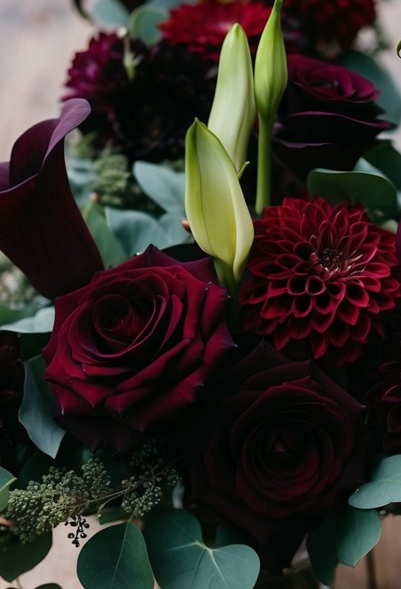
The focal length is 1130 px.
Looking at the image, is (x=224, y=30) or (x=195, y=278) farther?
(x=224, y=30)

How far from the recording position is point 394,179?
0.74m

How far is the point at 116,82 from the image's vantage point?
29.7 inches

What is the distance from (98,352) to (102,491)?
8cm

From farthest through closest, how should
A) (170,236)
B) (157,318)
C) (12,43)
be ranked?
1. (12,43)
2. (170,236)
3. (157,318)

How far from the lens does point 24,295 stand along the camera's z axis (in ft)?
2.44

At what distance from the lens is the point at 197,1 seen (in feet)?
3.08

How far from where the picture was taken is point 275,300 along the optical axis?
0.57m

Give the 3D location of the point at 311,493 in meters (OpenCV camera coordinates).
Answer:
(0.06, 0.10, 0.55)

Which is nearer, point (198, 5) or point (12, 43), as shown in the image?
point (198, 5)

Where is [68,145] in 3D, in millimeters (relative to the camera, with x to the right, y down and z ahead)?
(-102, -116, 895)

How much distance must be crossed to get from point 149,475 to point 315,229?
154mm

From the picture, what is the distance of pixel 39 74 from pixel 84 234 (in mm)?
745

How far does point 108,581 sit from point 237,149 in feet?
0.77

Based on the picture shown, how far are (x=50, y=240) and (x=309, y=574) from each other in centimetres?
28

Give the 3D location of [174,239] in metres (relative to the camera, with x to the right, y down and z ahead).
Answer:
(-0.02, -0.03, 0.68)

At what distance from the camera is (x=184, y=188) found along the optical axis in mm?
724

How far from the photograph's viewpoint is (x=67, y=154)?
0.86 m

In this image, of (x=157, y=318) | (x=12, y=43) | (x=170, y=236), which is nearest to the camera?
(x=157, y=318)

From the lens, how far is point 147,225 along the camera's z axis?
69 centimetres

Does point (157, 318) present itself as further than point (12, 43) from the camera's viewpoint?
No

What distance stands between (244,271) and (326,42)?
1.17ft

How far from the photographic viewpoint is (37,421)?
1.93 ft
